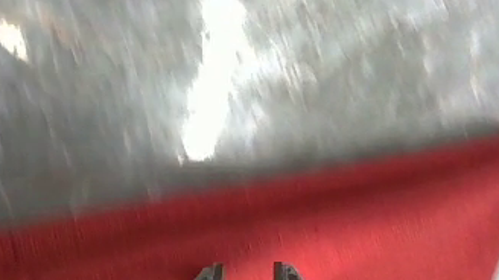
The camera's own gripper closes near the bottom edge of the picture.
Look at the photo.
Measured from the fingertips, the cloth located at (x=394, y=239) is 110 mm away.
